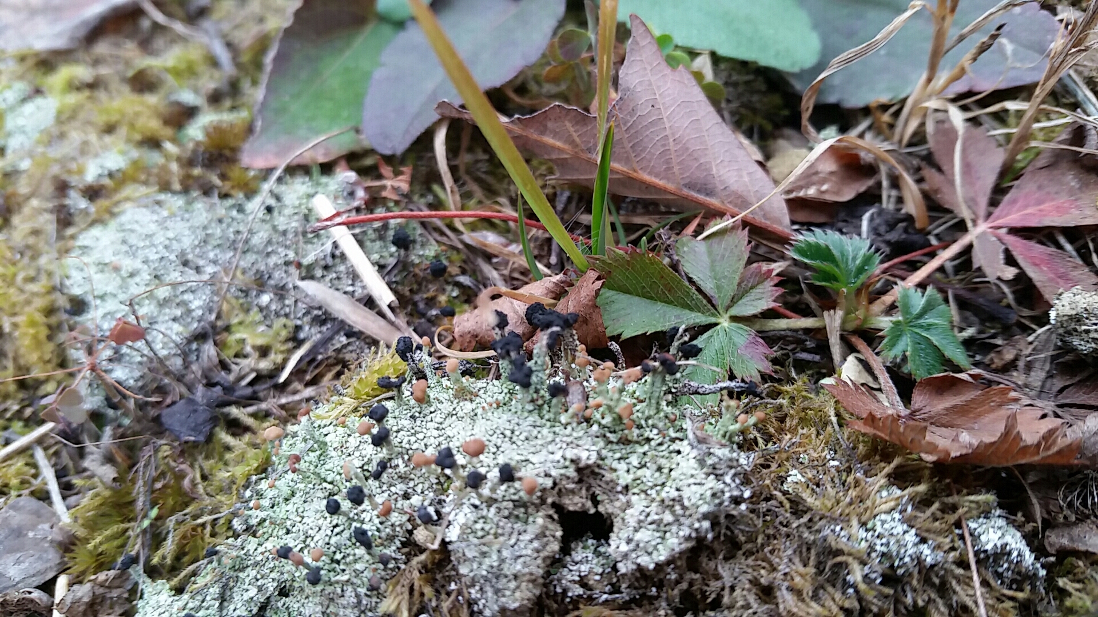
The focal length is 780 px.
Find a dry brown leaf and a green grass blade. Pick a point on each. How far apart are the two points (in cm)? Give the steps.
Dry brown leaf: pixel (656, 140), depth ≈ 9.3 cm
Green grass blade: pixel (602, 196), depth ≈ 8.4 cm
Gap in the image plane ≈ 1.1 cm
Depth gap = 9.3 − 8.4 = 0.9 cm
Total distance = √(gap in the image plane² + depth gap²) = √(1.1² + 0.9²) = 1.4 cm
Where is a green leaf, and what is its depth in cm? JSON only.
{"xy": [647, 295], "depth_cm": 8.5}
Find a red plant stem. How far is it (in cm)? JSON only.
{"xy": [432, 214], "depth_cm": 9.7}
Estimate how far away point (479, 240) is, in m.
0.100
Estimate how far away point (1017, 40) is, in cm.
10.0
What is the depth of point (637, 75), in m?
0.093
